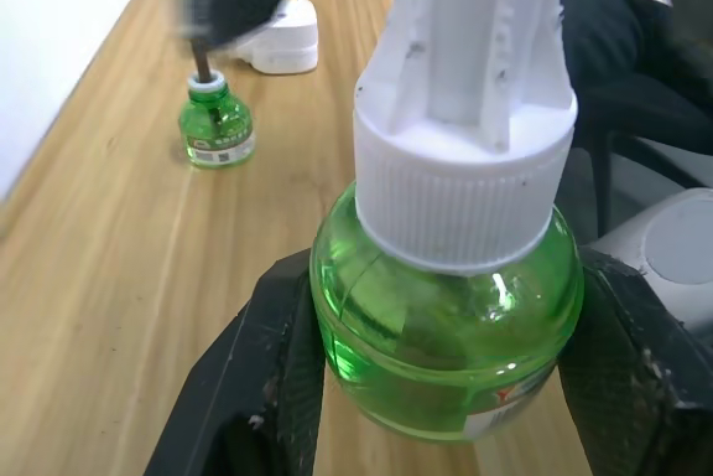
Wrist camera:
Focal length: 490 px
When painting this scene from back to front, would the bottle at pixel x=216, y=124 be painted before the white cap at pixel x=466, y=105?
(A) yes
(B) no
(A)
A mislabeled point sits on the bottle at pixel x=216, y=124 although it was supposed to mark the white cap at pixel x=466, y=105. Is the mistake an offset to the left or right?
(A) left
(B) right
(A)
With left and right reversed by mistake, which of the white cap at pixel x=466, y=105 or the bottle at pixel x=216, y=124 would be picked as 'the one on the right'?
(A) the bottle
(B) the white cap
(A)
